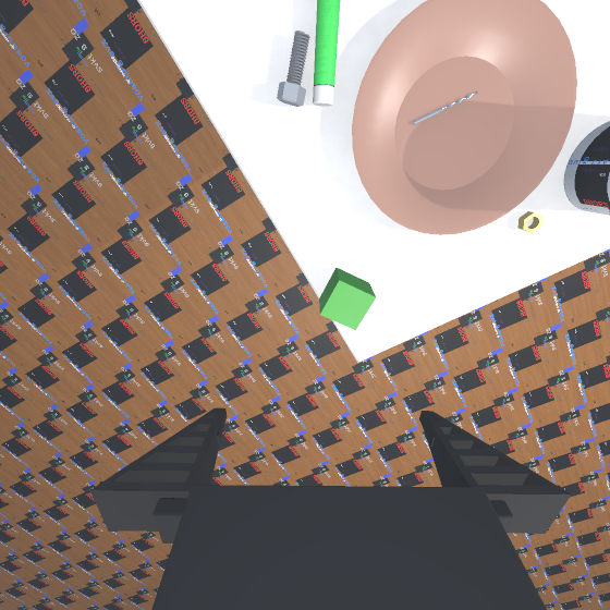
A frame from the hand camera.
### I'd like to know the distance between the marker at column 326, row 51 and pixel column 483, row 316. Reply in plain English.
The marker at column 326, row 51 and pixel column 483, row 316 sit about 98.3 cm from each other.

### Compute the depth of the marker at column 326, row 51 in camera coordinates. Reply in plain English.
Looking through the camera, the marker at column 326, row 51 is about 23.0 cm away.

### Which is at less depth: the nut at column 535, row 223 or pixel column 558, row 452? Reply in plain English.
Of pixel column 558, row 452 and the nut at column 535, row 223, the one nearer the lens is the nut at column 535, row 223.

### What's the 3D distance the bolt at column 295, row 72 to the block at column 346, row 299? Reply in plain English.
The vector from the bolt at column 295, row 72 to the block at column 346, row 299 has a length of 18.3 cm.

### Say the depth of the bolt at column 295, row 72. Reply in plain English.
The bolt at column 295, row 72 appears at a camera distance of 23.8 cm.

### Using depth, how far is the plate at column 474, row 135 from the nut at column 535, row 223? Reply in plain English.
The plate at column 474, row 135 and the nut at column 535, row 223 sit about 10.1 cm from each other.

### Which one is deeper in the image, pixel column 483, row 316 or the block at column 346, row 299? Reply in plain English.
Ranking the block at column 346, row 299 and pixel column 483, row 316 by depth, the farther comes out as pixel column 483, row 316.

